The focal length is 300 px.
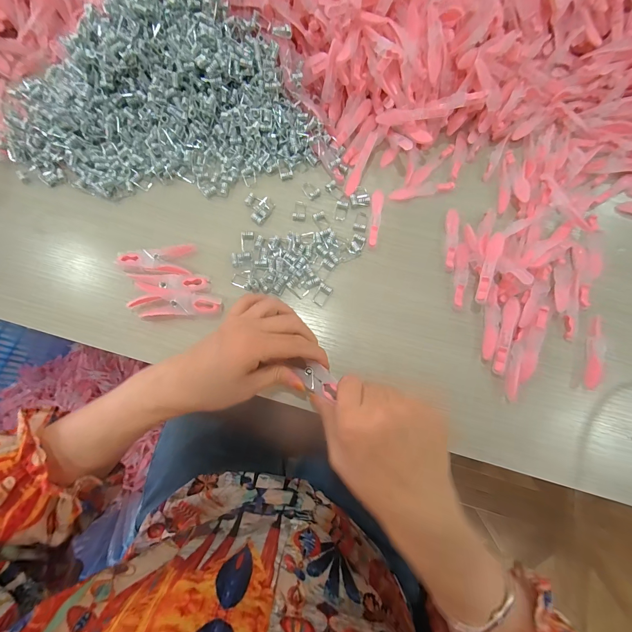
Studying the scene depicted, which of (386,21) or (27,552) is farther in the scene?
(386,21)

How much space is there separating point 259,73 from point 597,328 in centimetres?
45.4

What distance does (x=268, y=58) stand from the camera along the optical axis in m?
0.35

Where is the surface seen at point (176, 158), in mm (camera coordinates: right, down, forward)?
(-161, -182, 351)

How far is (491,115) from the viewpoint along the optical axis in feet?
1.18

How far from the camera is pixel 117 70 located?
341 millimetres

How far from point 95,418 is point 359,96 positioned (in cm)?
42.7

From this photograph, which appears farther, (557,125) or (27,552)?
(557,125)

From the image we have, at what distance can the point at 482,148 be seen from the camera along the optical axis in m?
0.38

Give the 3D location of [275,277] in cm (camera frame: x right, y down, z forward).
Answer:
(-4.2, -4.0, 31.8)

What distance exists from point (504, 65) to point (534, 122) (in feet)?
0.25

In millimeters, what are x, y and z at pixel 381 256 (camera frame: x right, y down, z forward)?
(71, -65, 334)

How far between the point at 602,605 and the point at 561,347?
1.12 m

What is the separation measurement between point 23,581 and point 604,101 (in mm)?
747

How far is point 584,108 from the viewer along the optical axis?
1.258 ft

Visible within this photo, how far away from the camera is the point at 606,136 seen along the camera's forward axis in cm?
36.8

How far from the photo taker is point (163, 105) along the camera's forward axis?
347 mm

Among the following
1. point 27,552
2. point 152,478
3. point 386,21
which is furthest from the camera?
point 152,478

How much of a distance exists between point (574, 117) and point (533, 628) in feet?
1.70

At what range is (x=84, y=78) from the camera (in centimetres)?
34.0

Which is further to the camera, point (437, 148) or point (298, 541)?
point (437, 148)

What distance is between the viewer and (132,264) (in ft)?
1.03

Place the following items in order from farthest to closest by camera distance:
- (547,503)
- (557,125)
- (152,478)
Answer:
(547,503)
(152,478)
(557,125)
